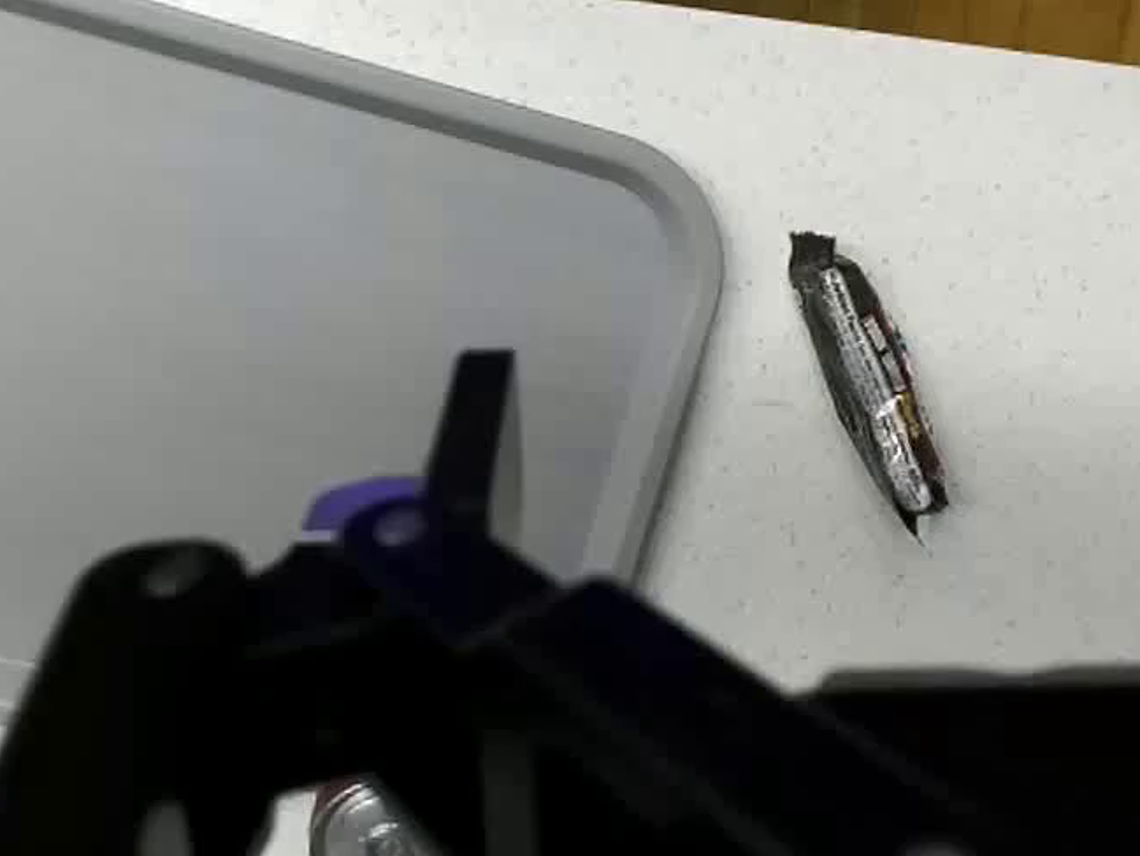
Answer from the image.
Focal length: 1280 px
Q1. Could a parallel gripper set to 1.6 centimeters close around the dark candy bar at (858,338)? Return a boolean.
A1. False

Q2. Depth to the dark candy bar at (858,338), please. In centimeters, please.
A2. About 52.2 centimeters

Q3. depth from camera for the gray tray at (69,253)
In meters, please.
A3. About 0.515 meters

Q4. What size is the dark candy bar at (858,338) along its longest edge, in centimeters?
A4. About 12.6 centimeters

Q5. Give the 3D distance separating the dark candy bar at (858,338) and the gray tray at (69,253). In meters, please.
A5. About 0.320 meters

